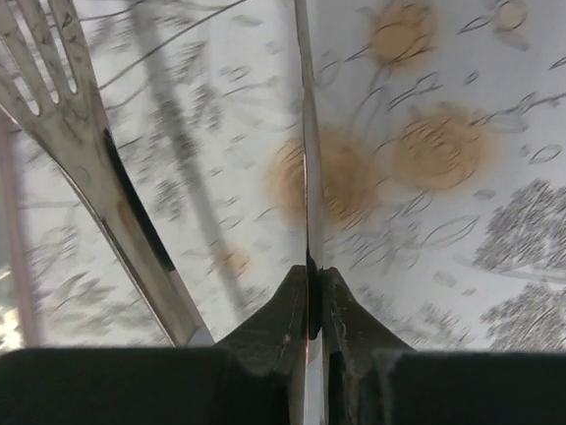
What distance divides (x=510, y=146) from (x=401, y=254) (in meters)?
0.054

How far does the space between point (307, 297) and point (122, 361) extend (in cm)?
8.0

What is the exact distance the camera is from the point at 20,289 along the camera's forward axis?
209 mm

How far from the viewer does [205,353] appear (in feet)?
0.112

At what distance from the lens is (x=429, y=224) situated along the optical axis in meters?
0.149

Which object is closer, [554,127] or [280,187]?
[554,127]

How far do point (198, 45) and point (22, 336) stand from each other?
0.180 m

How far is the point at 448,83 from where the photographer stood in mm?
127

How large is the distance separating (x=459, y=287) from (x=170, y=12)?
0.457ft

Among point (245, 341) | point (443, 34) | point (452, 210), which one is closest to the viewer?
point (245, 341)

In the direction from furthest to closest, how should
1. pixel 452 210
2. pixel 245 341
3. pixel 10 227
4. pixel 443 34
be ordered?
pixel 10 227, pixel 452 210, pixel 443 34, pixel 245 341

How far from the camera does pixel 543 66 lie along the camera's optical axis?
0.118 meters

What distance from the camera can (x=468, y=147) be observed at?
13.4 cm

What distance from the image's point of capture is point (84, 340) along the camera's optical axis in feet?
0.720

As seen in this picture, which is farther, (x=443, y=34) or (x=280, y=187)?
(x=280, y=187)

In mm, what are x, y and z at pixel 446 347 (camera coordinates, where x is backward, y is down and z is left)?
(-174, 58, -70)

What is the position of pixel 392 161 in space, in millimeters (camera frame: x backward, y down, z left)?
(-142, -17, -37)

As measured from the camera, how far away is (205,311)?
7.59 inches

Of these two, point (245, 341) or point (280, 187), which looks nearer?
point (245, 341)

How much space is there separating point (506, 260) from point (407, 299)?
0.041 metres

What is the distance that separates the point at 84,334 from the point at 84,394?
208 mm

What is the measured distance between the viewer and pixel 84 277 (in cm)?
19.8

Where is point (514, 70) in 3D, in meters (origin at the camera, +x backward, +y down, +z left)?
(-0.121, -0.042, -0.068)
